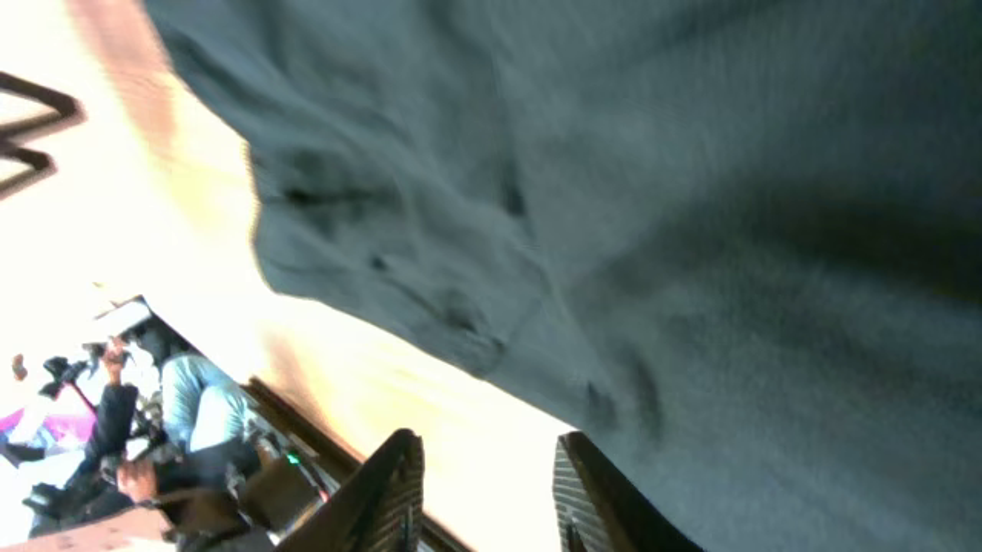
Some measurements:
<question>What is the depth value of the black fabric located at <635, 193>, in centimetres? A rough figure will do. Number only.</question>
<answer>15</answer>
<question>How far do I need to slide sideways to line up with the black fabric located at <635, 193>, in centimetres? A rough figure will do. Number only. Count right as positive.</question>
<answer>+5</answer>
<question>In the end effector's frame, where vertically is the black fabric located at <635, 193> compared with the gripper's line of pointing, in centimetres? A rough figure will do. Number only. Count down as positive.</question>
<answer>-3</answer>
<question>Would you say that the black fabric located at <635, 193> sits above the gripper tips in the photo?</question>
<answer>yes</answer>
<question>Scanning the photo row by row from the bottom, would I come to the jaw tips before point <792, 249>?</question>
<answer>yes</answer>
